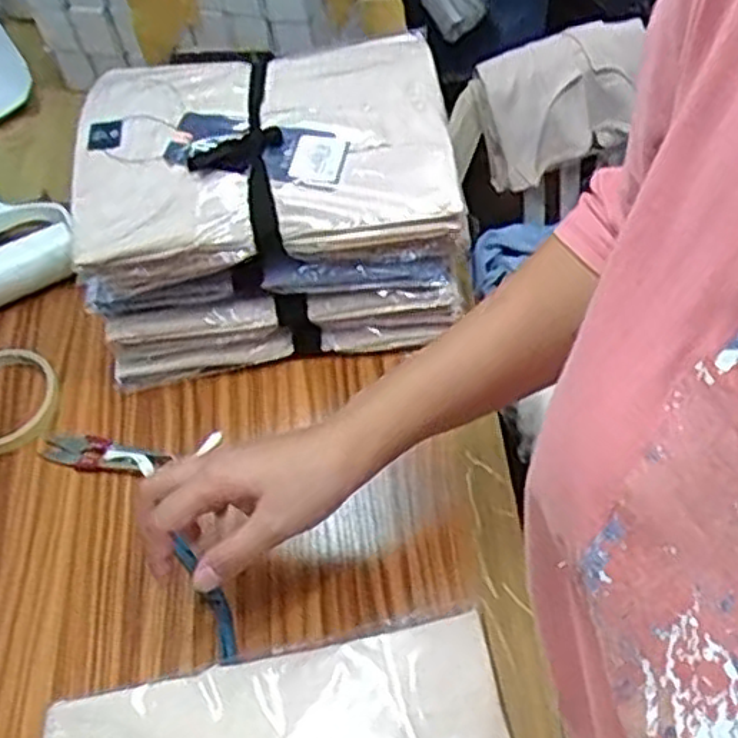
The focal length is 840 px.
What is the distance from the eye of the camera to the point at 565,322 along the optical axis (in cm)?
46.9

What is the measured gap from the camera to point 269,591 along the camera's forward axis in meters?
0.531

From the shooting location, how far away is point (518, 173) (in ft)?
3.356

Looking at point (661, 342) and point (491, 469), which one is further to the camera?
point (491, 469)

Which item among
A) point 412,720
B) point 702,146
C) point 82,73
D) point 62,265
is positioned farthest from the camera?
point 82,73

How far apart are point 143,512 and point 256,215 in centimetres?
21.3

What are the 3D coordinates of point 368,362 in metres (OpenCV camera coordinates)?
(0.000, -0.004, 0.640)

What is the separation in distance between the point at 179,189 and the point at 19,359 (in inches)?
8.08

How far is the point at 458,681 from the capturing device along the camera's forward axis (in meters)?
0.466

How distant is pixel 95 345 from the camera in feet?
2.218

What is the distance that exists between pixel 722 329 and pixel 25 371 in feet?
1.835

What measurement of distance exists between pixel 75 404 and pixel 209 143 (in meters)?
0.218

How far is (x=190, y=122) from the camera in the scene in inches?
23.59

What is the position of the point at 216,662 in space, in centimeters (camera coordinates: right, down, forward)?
(-9.0, 17.4, 49.5)

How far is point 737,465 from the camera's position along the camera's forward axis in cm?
22.8

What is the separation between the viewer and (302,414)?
0.622 m

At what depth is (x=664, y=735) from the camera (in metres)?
0.243

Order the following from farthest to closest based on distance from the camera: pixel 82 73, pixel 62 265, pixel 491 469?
pixel 82 73 → pixel 62 265 → pixel 491 469

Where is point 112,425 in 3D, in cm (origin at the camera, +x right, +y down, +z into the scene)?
(-18.6, 4.2, 62.6)

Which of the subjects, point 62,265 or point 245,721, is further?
point 62,265

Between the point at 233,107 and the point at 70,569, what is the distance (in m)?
0.333

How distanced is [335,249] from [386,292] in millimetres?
52

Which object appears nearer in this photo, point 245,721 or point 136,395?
point 245,721
